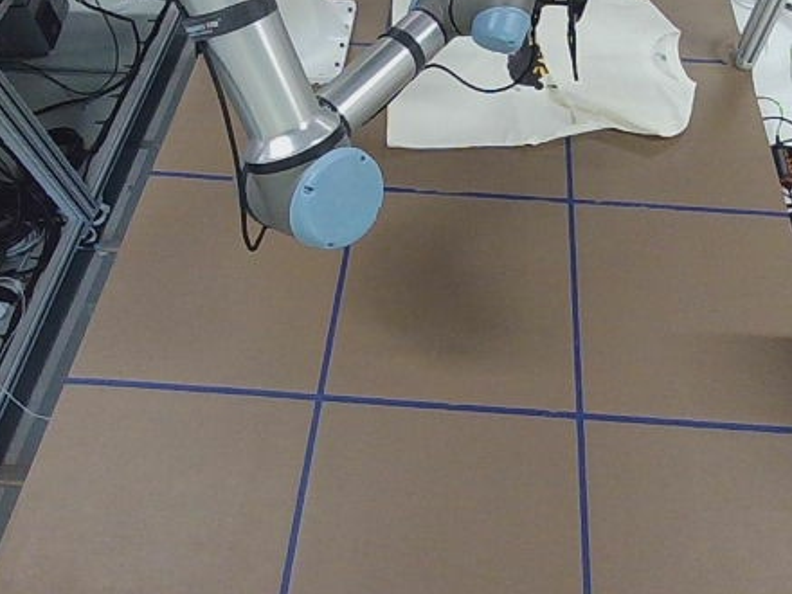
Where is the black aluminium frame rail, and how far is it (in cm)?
(130, 67), 245.4 cm
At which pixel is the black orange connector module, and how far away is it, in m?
(791, 162), 1.379 m
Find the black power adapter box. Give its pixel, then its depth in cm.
(31, 29), 242.8 cm
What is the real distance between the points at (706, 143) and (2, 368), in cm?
186.2
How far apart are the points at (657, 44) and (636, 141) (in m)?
0.301
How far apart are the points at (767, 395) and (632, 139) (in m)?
0.535
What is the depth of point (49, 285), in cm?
196.4
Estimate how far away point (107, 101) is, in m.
2.358
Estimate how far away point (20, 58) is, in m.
2.470
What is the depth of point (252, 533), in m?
0.913
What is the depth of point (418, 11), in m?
0.989
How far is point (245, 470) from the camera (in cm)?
96.2
